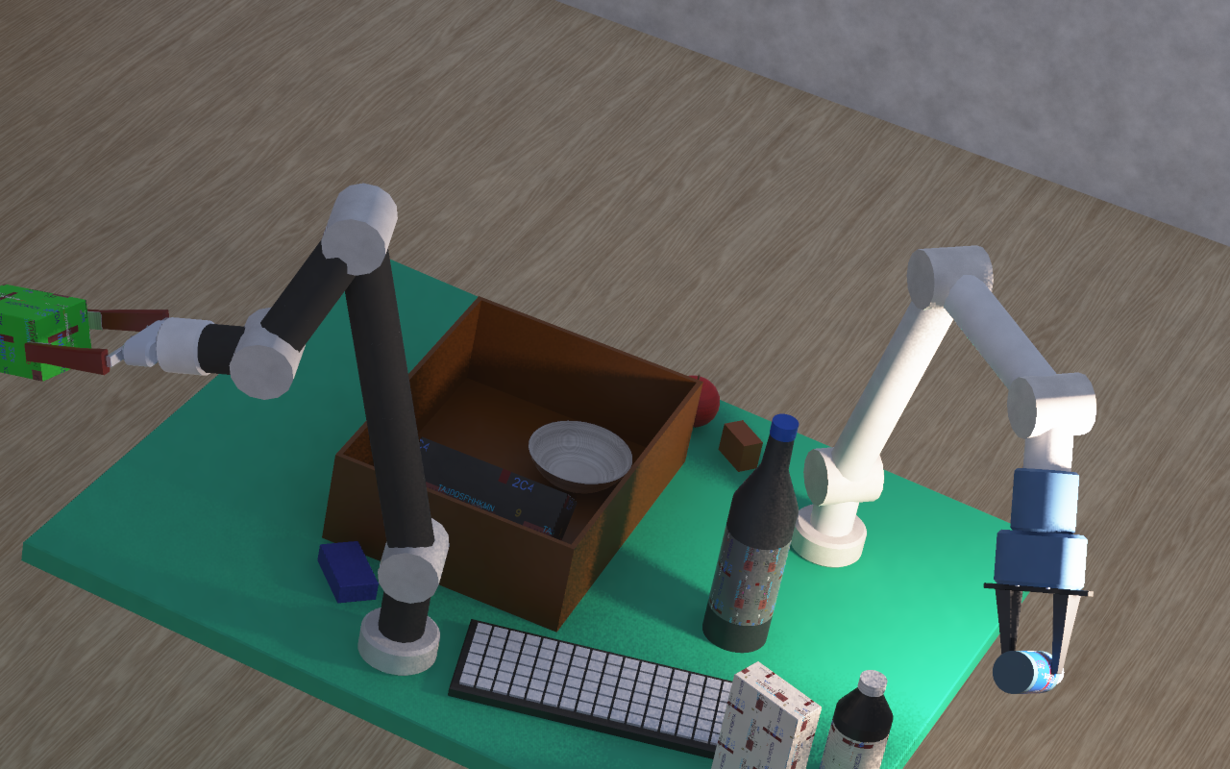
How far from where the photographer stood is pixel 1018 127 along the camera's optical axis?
7241mm

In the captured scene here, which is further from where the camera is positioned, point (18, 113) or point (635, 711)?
point (18, 113)

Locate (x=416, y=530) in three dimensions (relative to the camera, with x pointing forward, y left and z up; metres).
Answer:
(4.164, 0.215, -0.158)

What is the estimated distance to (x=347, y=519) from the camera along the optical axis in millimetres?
4407

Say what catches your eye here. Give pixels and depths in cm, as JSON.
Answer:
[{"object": "bottle", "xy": [1024, 672], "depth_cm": 406.3}, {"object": "keyboard", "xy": [591, 688], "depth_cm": 426.7}]

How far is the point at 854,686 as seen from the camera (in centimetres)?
438.0

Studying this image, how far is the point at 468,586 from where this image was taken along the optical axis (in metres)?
4.385

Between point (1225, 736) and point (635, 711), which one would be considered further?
point (1225, 736)

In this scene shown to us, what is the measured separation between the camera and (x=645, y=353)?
6.553m

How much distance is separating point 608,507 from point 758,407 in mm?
2111

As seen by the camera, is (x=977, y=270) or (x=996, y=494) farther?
(x=996, y=494)

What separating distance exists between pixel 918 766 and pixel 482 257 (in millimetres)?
1413

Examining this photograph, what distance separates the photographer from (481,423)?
4.672 meters

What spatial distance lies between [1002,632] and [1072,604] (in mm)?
81

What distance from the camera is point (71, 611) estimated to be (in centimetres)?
572.1

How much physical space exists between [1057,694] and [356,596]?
191.6 cm

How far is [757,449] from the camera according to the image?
4.680 metres

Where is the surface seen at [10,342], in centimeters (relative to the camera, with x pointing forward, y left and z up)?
(408.1, 64.4, 4.4)
